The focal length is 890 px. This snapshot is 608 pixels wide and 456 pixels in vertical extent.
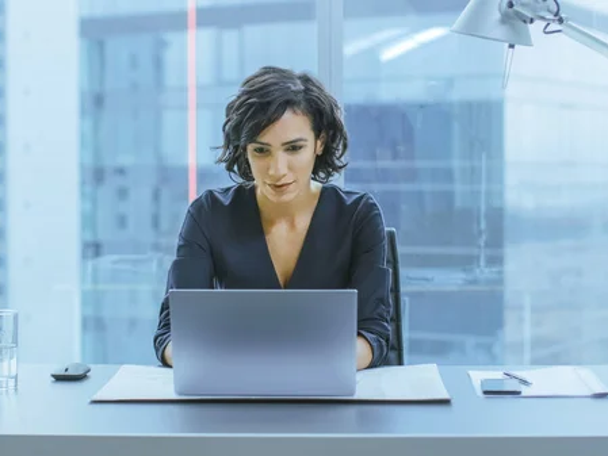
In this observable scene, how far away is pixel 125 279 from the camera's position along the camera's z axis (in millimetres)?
3349

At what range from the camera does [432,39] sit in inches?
125

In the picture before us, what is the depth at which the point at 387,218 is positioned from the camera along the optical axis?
3256 millimetres

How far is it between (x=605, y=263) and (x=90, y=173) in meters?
1.93

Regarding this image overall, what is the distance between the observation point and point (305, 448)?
4.12ft

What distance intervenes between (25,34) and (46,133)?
1.24ft

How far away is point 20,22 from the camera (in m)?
3.31

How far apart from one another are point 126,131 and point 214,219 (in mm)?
1385

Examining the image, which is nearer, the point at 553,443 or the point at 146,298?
the point at 553,443

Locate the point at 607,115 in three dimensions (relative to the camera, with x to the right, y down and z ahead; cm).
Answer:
(109, -40, 318)

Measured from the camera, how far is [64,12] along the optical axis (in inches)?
130

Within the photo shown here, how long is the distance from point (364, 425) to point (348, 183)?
1954mm

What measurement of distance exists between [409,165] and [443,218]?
228 millimetres

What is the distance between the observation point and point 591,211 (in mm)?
3206

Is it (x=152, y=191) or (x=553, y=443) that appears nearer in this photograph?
(x=553, y=443)

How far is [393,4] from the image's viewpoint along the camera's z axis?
3176mm

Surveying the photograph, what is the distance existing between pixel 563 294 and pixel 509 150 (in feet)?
1.86

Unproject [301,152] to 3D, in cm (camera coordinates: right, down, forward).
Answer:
(-1, -16, 192)

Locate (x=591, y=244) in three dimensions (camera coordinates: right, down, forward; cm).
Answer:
(104, 6, 322)

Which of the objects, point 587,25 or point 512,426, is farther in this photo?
point 587,25

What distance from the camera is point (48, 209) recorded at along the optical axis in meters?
3.33
